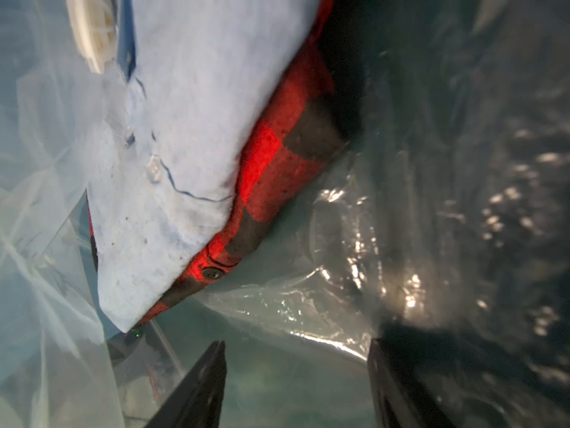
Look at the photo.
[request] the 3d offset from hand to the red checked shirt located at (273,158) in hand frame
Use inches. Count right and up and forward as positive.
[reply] (-0.2, 2.7, 0.6)
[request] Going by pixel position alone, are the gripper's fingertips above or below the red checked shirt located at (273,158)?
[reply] below
